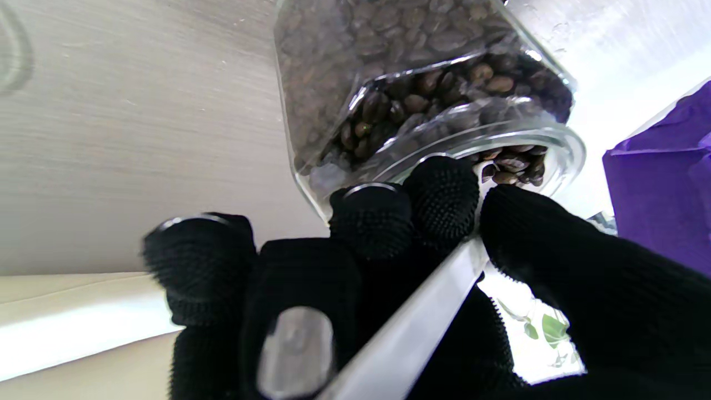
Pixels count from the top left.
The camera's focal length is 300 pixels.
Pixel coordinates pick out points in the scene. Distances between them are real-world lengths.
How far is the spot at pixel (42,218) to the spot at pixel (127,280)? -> 11.9 cm
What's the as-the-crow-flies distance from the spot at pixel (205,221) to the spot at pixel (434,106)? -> 7.4 cm
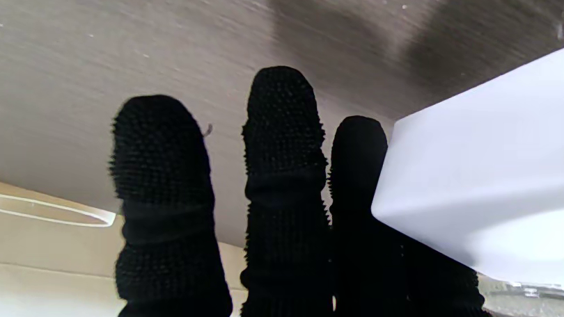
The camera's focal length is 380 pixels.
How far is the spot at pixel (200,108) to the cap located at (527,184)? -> 13.9 cm
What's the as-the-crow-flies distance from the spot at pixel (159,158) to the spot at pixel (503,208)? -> 7.0 cm
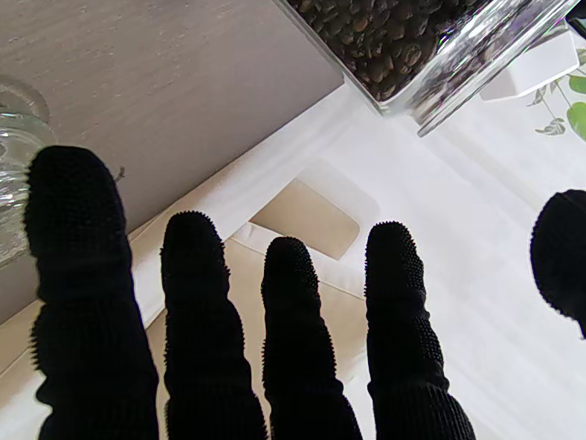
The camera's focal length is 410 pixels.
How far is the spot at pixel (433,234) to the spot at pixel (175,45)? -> 43.9 cm
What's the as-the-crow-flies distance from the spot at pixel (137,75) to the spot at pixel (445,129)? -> 54.9 cm
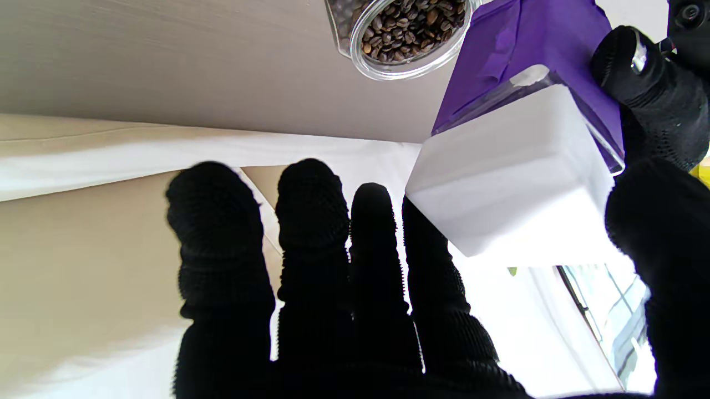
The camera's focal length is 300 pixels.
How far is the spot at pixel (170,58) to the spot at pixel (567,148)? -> 39.3 cm
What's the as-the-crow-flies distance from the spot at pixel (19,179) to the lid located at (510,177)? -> 47.0 cm
